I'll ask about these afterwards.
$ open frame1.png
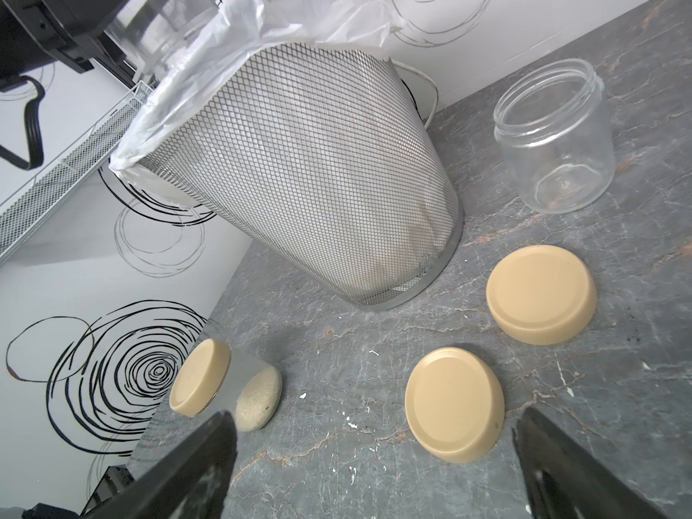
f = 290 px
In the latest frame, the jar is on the right.
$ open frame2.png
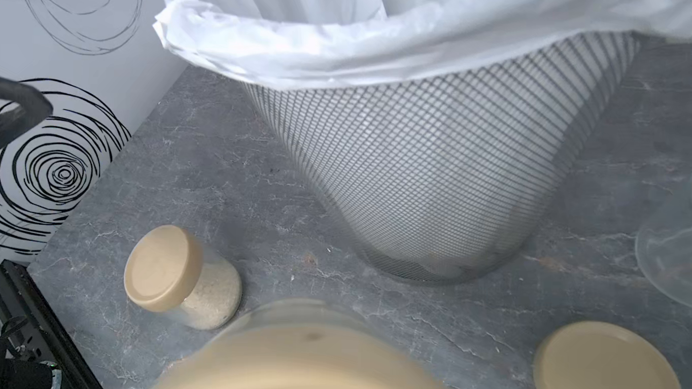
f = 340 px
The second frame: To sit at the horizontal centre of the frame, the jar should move right.
